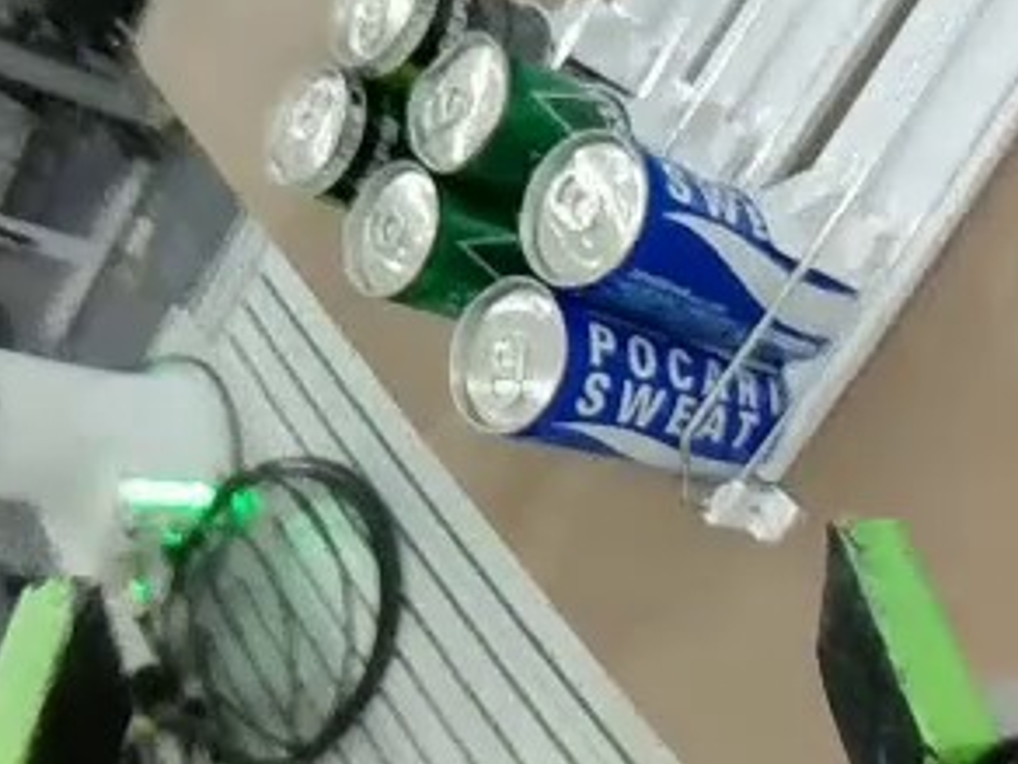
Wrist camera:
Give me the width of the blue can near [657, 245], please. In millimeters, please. Roughly 50 mm.
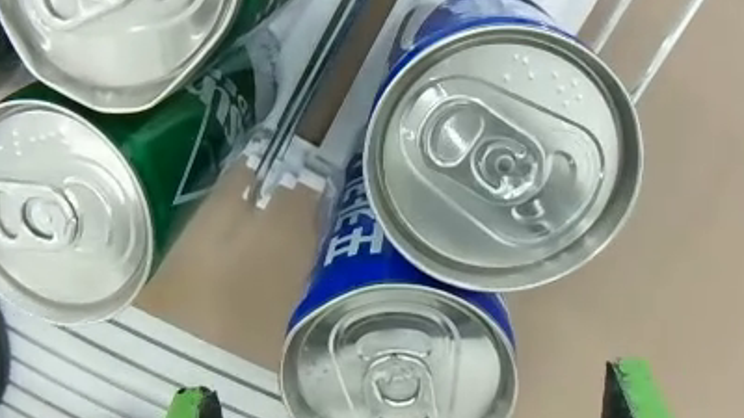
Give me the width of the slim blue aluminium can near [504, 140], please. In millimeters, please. Roughly 51 mm.
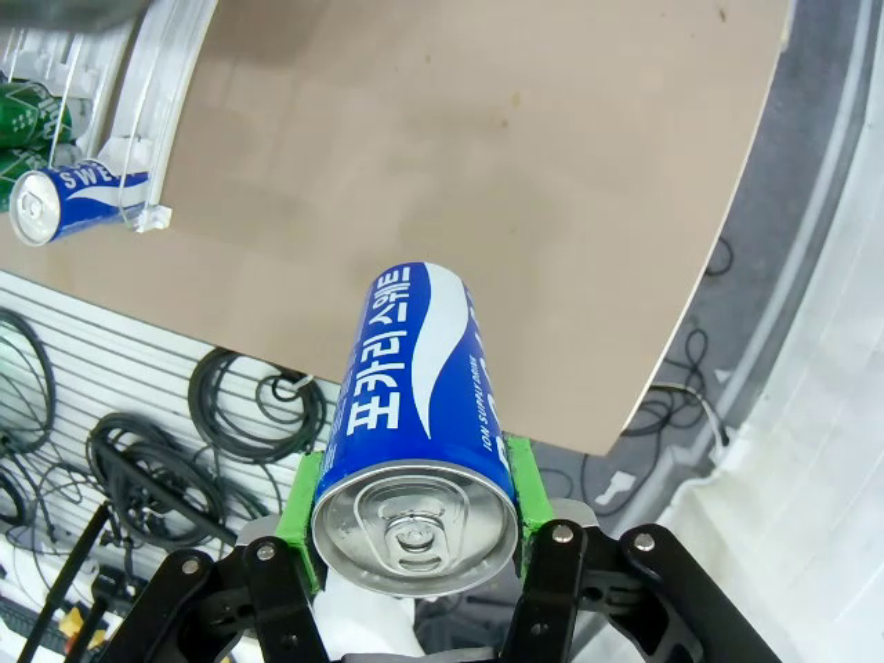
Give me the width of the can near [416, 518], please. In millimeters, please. Roughly 46 mm.
